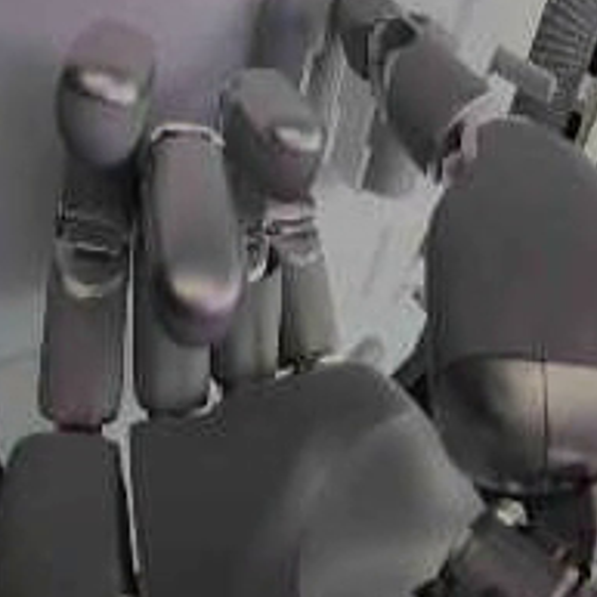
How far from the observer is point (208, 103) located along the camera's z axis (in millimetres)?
122

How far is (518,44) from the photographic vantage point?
0.26 m

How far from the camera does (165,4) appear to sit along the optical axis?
0.10 metres

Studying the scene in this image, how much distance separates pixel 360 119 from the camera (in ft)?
0.57

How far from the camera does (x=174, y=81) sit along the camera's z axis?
11.0 cm

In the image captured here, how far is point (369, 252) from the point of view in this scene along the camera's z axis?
25.9cm

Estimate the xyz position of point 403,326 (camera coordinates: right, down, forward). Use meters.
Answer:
(0.102, 0.025, 0.407)

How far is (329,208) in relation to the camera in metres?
0.20

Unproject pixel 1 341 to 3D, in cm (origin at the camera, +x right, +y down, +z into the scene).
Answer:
(-9.7, 1.8, 12.2)

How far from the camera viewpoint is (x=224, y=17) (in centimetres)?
10.8

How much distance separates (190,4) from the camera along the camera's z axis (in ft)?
0.33

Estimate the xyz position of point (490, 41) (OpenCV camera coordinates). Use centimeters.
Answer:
(12.3, -12.5, 22.0)
